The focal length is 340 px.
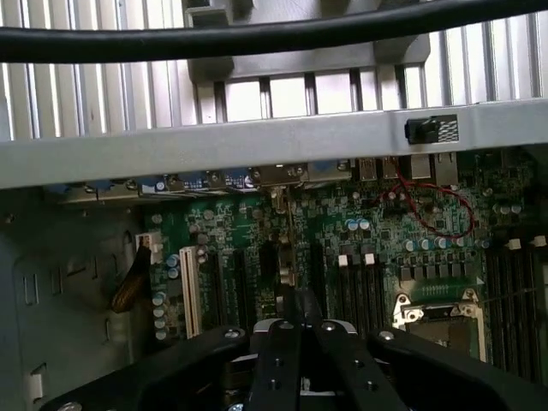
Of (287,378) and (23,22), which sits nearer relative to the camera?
(287,378)

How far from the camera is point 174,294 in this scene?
27.1 centimetres

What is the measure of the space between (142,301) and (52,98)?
0.190m

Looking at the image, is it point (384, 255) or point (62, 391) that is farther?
point (384, 255)

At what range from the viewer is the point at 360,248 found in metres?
0.271

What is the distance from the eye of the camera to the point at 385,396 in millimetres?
72

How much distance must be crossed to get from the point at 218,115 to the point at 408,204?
0.573 ft

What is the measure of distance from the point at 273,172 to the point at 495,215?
21.6cm

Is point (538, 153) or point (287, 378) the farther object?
point (538, 153)

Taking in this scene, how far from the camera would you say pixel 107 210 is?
0.745 ft

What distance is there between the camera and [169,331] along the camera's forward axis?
0.269 meters

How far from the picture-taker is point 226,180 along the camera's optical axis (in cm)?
16.2

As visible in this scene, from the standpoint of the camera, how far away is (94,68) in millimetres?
287

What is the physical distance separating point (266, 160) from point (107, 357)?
17.9 cm

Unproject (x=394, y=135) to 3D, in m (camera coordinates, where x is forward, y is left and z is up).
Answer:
(0.121, -0.044, 0.027)

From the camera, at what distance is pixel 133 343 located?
25.0 centimetres

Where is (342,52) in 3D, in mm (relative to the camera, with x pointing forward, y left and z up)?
(287, -59, 134)

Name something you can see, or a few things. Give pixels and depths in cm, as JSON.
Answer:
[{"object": "motherboard", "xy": [385, 232], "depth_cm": 27.3}]
